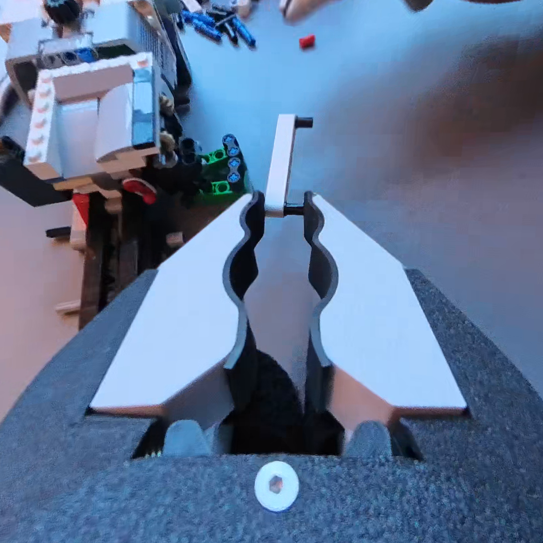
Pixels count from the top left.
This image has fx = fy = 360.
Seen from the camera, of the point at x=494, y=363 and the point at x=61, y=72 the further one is the point at x=61, y=72.
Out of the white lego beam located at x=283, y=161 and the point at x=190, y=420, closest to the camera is the point at x=190, y=420.
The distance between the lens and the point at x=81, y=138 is 0.140 m.
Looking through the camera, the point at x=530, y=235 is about 0.167 m away.
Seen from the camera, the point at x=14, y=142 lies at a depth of 0.127 m.
